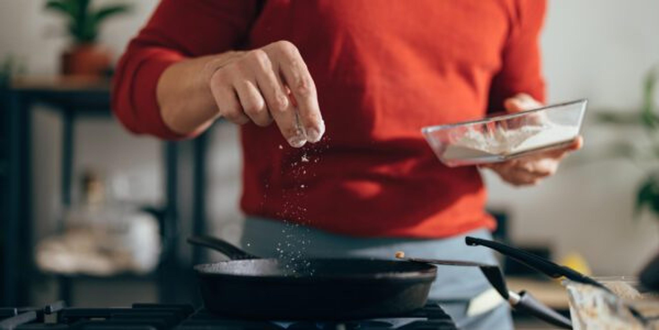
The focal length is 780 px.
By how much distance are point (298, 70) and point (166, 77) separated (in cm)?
26

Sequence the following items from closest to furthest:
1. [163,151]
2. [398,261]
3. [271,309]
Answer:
[271,309] → [398,261] → [163,151]

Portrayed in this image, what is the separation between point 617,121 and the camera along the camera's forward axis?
2.79 meters

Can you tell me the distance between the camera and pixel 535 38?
116 centimetres

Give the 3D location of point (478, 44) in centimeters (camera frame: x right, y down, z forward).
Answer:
(20, -16, 104)

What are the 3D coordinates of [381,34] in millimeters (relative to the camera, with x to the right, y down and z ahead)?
(64, -162, 967)

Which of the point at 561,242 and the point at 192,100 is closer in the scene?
the point at 192,100

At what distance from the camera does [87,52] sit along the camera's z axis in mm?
2674

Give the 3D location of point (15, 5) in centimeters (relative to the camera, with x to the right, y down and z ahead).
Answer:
(-122, -62, 302)

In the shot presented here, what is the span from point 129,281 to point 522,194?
1482mm

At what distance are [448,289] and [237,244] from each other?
1.39m

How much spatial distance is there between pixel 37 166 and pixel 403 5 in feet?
7.76

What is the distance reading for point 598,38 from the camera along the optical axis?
117 inches

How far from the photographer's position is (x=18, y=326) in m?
0.63

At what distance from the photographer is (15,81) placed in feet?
8.64

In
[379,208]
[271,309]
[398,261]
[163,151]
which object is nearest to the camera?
[271,309]

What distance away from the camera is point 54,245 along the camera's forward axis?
2.58 meters

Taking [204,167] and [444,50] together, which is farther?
[204,167]

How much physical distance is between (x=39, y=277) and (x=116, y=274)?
0.31m

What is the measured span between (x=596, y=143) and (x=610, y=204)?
239mm

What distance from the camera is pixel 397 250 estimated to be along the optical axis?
964mm

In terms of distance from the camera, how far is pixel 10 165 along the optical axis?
2609 millimetres
